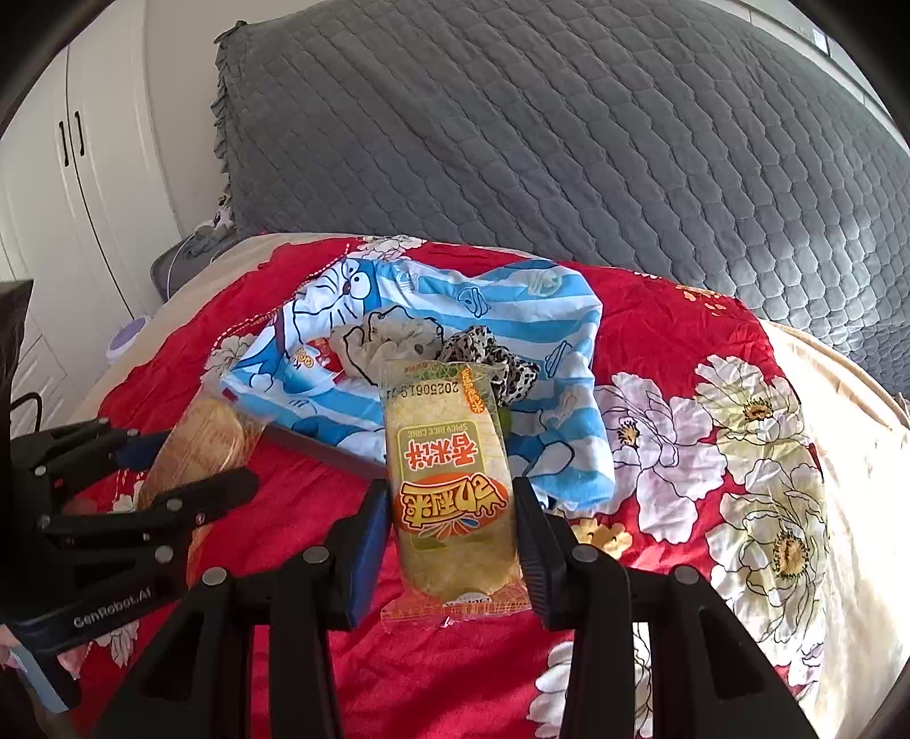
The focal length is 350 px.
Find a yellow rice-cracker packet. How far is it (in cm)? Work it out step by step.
Location: (453, 509)
Endpoints: (392, 492), (512, 491)
Span in the image = sqrt((512 - 392)^2 + (492 - 491)^2) = 120 px
True span ≈ 3.8 cm
Distance = focal length * true span / span in the image = 350 * 3.8 / 120 = 11.1 cm
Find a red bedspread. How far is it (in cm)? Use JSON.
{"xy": [491, 678], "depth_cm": 14.9}
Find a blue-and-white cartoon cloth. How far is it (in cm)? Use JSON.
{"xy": [538, 306], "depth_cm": 31.8}
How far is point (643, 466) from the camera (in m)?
0.23
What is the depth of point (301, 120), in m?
0.47
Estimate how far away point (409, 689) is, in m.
0.15
